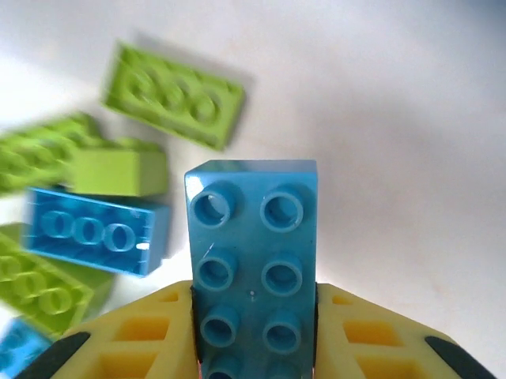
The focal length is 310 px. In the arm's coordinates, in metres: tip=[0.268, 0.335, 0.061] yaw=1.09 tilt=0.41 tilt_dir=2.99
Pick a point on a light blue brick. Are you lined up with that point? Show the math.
Light blue brick: at (253, 253)
Where the gripper would land: (255, 300)
Offset right in the image ≈ 0.003 m
Offset up in the image ≈ 0.021 m
Image right, in the arm's axes = (cos(yaw), sin(yaw)) = (cos(1.09), sin(1.09)) = (0.462, 0.887)
Image up, in the arm's axes = (-sin(yaw), cos(yaw)) = (-0.887, 0.462)
Move = offset right · image right + offset up · image up = 0.003 · (0.462, 0.887) + 0.021 · (-0.887, 0.462) = (-0.017, 0.012) m
Target = tip + move = (0.268, 0.335) + (-0.017, 0.012) = (0.251, 0.347) m
Length of the move = √((-0.017)² + 0.012²) = 0.021 m
Lined up (within 0.02 m)? 0.021 ≥ 0.02, so no
